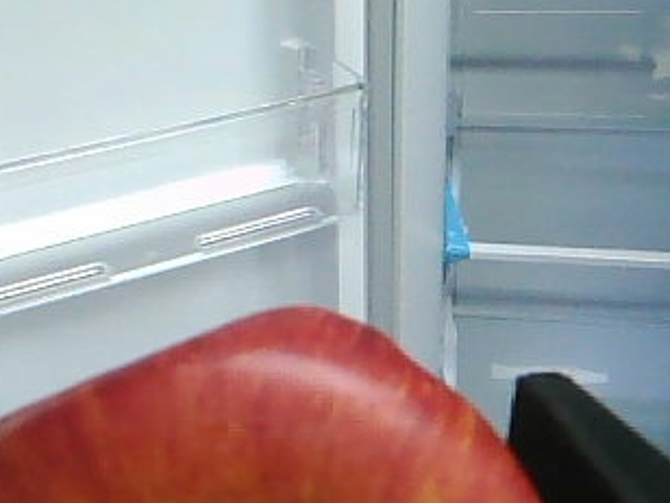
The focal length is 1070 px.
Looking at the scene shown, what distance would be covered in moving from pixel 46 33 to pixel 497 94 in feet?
2.34

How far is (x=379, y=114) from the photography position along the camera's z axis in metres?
0.70

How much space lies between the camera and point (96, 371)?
2.106 feet

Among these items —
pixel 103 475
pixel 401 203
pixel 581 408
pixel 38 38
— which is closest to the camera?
pixel 103 475

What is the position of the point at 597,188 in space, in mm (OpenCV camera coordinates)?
(303, -75, 1274)

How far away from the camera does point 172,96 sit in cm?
62.3

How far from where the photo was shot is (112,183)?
627 millimetres

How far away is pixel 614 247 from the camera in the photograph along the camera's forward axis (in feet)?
4.32

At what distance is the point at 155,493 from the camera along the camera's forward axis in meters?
0.09

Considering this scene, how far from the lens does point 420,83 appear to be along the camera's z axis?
0.76 m

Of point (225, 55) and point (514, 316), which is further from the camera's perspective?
point (514, 316)

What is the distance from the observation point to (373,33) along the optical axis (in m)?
0.67

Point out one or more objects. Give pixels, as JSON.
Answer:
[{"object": "clear bin", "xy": [116, 225]}]

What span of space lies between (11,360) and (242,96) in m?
0.21

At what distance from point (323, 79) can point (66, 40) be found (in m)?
0.15

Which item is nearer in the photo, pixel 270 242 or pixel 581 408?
pixel 581 408

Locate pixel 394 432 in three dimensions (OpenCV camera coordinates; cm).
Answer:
(0.5, 1.5, 9.1)

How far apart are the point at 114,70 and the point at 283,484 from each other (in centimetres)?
53.7
